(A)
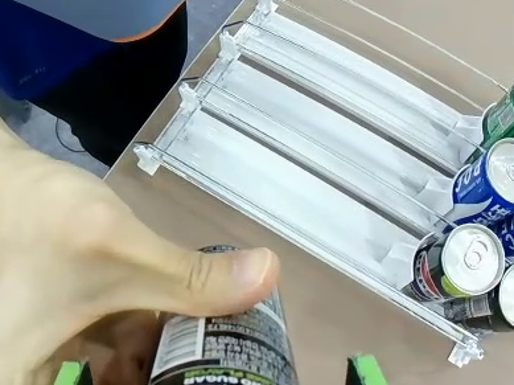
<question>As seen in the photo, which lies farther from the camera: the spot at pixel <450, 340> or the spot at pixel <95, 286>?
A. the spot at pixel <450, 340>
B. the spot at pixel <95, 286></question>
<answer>A</answer>
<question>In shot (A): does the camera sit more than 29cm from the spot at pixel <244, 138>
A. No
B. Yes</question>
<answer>B</answer>
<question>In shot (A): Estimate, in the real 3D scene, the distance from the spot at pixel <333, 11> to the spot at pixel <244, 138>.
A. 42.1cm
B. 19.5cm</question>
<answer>B</answer>
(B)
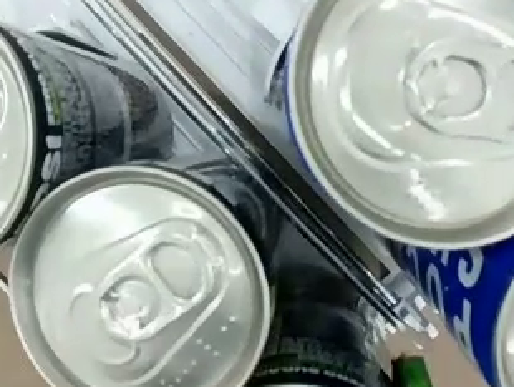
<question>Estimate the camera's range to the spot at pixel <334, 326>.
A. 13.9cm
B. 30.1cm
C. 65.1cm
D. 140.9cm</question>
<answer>A</answer>
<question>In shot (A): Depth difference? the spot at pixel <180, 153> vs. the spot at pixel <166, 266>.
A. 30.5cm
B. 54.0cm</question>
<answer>A</answer>
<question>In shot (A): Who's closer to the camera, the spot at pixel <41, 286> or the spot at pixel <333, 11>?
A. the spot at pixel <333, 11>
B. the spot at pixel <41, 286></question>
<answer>B</answer>
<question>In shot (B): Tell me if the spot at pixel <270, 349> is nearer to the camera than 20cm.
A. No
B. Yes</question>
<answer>B</answer>
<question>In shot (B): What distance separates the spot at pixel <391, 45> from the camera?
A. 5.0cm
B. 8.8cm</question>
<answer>B</answer>
